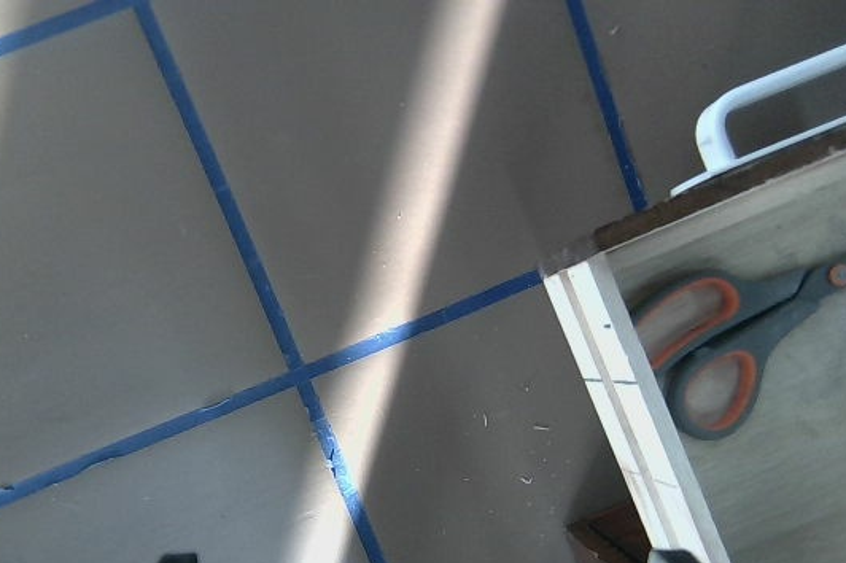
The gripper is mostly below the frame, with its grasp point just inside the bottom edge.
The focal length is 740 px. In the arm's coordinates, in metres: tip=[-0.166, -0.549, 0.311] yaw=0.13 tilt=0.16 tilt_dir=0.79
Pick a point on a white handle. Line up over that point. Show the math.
White handle: pixel (713, 139)
Going straight down, the gripper lands at: (339, 390)
Offset right in the picture ≈ 0.159 m
Offset up in the picture ≈ 0.123 m
Picture right, in the arm's axes = (cos(yaw), sin(yaw)) = (cos(0.13), sin(0.13)) = (0.992, 0.130)
Picture up, in the arm's axes = (-sin(yaw), cos(yaw)) = (-0.130, 0.992)
Move = offset right × picture right + offset up × picture up = 0.159 × (0.992, 0.130) + 0.123 × (-0.130, 0.992) = (0.142, 0.143) m
New position = tip + move = (-0.166, -0.549) + (0.142, 0.143) = (-0.024, -0.406) m
Length of the move = √(0.142² + 0.143²) = 0.202 m
Lined up already (within 0.02 m)? 0.202 ≥ 0.02, so no
